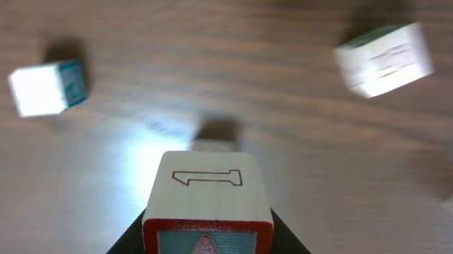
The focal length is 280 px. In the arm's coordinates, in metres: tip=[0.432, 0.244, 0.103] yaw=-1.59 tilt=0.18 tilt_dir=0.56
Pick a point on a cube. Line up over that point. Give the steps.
Cube: pixel (47, 85)
Spot straight below the gripper: (202, 226)
Error right in the image ≈ -0.107 m
Error up in the image ≈ 0.037 m
Image right, in the arm's axes = (cos(yaw), sin(yaw)) = (cos(-1.59), sin(-1.59)) = (-0.019, -1.000)
Image up, in the arm's axes = (-sin(yaw), cos(yaw)) = (1.000, -0.019)
Move = error right × image right + error up × image up = -0.107 × (-0.019, -1.000) + 0.037 × (1.000, -0.019) = (0.039, 0.106) m
Target = tip + move = (0.432, 0.244) + (0.039, 0.106) = (0.471, 0.350) m
Length of the move = √(0.039² + 0.106²) = 0.113 m
Lined up before moving (within 0.02 m)? 0.113 ≥ 0.02, so no
